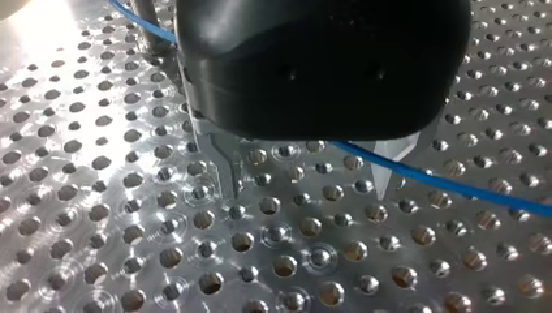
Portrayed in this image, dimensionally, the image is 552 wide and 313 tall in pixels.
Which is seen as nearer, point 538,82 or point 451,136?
point 451,136

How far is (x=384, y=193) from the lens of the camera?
0.539 ft

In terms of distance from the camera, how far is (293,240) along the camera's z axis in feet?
0.525

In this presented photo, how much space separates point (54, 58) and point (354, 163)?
0.623 ft

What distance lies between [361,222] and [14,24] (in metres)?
0.260

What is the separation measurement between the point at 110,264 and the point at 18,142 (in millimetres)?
90

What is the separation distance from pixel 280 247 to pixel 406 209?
0.188 ft

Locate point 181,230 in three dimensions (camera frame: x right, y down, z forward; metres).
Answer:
(-0.041, 0.025, 0.164)

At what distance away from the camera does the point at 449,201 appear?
0.169 meters

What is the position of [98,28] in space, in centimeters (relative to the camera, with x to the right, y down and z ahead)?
(-11.8, -9.1, 25.7)

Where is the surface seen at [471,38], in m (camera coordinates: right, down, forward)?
(0.115, -0.078, 0.239)

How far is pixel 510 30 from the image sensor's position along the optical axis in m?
0.243

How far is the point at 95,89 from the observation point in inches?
8.66

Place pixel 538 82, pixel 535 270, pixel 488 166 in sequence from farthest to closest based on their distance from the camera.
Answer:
pixel 538 82 → pixel 488 166 → pixel 535 270

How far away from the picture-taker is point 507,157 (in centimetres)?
18.4

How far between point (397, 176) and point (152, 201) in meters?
0.104

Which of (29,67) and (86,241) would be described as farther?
(29,67)

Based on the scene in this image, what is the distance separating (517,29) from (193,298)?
0.243 metres

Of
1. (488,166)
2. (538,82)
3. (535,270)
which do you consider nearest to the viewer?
(535,270)

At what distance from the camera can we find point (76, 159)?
0.620 ft

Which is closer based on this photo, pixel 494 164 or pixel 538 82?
pixel 494 164

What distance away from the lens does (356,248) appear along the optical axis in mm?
158

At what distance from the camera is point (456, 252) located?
155 mm
